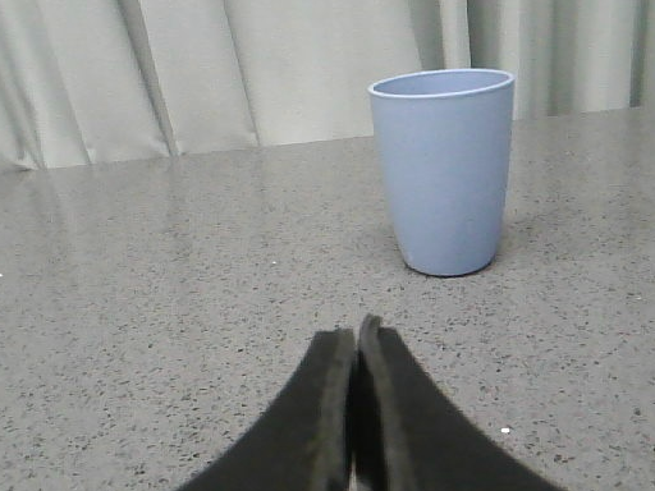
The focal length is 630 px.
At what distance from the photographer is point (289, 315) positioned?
337mm

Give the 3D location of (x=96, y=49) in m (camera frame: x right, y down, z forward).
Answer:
(-0.233, -0.199, 0.642)

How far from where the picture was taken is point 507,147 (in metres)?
0.331

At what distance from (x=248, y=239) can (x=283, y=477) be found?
0.379 metres

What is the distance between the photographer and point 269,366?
29.4cm

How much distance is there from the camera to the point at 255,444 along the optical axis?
3.10 inches

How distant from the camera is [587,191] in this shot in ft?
1.494

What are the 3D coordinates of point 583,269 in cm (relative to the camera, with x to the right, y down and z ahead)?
(14.3, 1.3, 34.6)

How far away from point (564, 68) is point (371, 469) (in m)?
0.688

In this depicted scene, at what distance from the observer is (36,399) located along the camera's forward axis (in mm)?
294

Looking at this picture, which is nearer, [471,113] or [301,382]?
[301,382]

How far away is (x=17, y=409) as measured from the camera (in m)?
0.288

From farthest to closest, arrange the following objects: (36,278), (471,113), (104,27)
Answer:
(104,27) > (36,278) > (471,113)

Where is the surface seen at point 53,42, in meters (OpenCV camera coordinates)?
(-0.274, -0.203, 0.639)

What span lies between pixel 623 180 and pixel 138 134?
0.487 metres

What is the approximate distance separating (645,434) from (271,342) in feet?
0.553

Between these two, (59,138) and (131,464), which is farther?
(59,138)

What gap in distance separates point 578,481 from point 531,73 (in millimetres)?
548

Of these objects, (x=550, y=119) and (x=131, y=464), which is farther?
(x=550, y=119)

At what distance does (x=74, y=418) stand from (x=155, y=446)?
0.155 feet

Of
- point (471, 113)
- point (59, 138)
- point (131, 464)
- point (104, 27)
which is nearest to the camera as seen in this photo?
point (131, 464)

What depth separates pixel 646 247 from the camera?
36.1 centimetres

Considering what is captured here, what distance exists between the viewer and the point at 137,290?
1.273 feet
